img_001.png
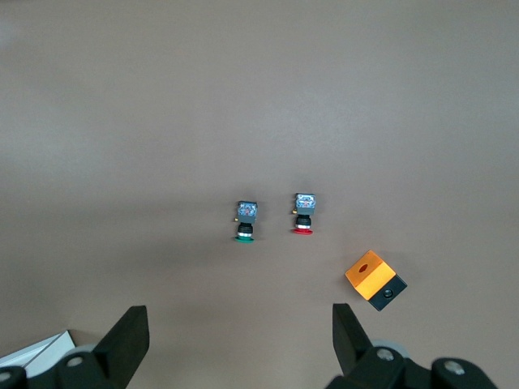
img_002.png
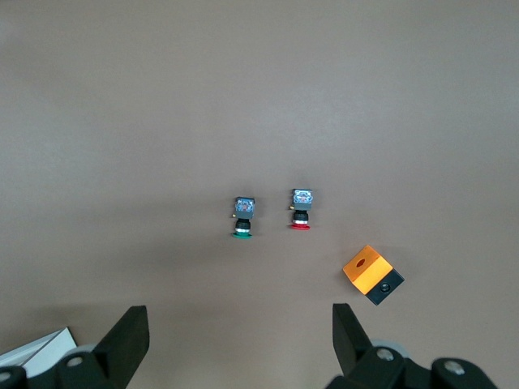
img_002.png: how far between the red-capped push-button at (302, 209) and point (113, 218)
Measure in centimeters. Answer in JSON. {"answer_cm": 37.6}
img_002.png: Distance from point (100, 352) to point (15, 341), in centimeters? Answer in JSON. {"answer_cm": 76.2}
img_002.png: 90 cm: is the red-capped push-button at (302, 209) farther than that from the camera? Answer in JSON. {"answer": false}
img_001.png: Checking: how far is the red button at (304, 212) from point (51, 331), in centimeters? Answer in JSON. {"answer_cm": 58.3}
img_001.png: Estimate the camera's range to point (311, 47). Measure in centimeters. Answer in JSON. {"answer_cm": 57.8}
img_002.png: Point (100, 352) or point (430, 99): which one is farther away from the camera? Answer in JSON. {"answer": "point (430, 99)"}
